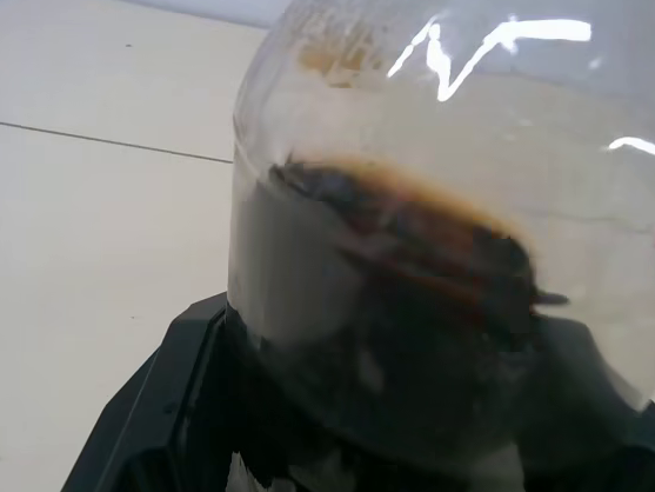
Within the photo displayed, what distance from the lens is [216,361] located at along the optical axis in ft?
0.231

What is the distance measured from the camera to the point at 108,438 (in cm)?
6.0

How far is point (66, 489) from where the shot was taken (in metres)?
0.057

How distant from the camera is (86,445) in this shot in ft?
0.197

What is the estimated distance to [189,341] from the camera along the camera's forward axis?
0.069 metres

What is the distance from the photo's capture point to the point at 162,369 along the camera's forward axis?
0.066 meters

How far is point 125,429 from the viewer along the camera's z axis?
61 millimetres

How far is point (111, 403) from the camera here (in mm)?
63
